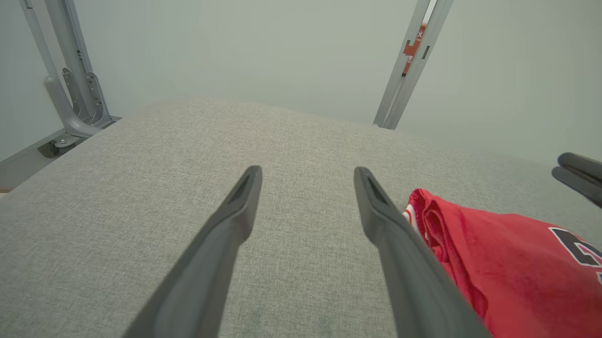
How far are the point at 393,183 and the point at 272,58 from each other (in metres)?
0.553

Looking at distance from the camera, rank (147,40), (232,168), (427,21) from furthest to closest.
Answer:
1. (147,40)
2. (427,21)
3. (232,168)

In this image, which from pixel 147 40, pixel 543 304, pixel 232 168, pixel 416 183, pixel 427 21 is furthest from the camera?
pixel 147 40

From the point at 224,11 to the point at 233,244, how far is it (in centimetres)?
73.2

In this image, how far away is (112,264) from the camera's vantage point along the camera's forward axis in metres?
0.173

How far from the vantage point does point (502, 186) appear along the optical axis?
1.089ft

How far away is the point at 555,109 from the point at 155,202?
1040 mm

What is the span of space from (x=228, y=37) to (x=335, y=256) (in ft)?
2.245

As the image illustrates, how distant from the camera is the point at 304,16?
61.0cm

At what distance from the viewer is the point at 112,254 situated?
179 mm

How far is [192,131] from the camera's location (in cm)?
33.1

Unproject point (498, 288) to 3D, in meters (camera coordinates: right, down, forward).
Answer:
(0.150, 0.097, 0.167)

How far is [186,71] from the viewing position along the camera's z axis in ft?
2.398

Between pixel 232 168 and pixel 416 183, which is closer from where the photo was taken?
pixel 232 168

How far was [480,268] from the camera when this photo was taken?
17.3 centimetres

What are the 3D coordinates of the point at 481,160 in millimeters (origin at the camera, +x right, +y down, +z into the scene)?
(319, -1, 397)

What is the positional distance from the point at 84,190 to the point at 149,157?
0.071 m

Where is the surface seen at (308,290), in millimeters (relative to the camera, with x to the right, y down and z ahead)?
(6, 102, 179)

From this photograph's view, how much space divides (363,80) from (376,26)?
5.68 inches

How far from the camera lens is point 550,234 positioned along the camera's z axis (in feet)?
0.655

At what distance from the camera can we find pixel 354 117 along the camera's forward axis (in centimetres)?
75.8

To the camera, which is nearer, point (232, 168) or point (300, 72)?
point (232, 168)

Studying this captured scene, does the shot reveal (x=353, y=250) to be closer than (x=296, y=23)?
Yes
